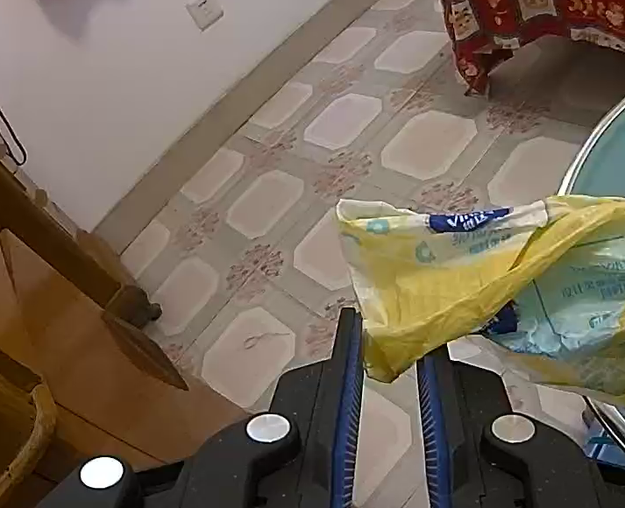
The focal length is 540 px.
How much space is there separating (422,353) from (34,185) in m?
1.367

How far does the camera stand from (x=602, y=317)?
0.297ft

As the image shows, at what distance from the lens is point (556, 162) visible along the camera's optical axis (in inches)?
37.07

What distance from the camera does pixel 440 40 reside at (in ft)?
4.526

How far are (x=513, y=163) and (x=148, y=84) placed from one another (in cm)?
99.5

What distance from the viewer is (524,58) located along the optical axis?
45.61 inches

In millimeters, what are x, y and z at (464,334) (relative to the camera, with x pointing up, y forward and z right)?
(-16, 100, 28)

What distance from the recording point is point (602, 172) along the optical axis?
0.201 m

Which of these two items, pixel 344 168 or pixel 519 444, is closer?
pixel 519 444

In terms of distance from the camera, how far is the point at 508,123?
1068 millimetres

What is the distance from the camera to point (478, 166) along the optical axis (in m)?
1.043

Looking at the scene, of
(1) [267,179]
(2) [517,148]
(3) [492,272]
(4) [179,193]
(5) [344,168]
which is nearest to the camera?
(3) [492,272]

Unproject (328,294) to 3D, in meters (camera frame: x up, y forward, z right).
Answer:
(-0.079, 1.050, 0.030)

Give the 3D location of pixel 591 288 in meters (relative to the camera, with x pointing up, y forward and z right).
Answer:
(-0.008, 0.094, 0.053)

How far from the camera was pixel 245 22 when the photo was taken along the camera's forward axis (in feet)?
4.950

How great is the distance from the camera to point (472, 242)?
0.102 m

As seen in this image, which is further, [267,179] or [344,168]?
[267,179]

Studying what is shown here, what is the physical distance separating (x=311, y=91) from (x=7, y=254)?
1.228m

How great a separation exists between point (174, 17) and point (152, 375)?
3.683 feet

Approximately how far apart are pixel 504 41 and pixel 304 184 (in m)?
0.577

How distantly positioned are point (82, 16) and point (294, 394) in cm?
142.1

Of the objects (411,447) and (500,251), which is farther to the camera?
(411,447)

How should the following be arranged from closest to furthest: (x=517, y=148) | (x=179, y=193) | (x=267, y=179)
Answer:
(x=517, y=148) → (x=267, y=179) → (x=179, y=193)
